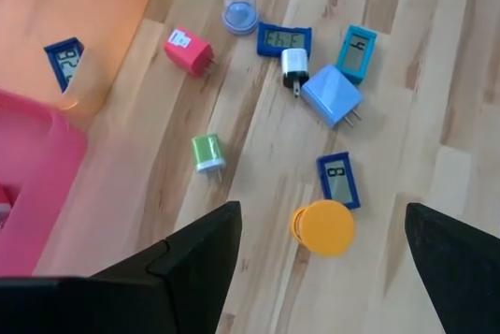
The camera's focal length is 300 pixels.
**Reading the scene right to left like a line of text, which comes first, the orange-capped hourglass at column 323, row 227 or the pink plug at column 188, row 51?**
the orange-capped hourglass

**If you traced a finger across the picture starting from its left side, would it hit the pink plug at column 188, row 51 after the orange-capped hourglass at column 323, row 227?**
no

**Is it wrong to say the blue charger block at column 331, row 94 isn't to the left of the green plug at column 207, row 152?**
no

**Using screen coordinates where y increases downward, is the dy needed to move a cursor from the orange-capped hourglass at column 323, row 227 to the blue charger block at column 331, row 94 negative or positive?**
negative

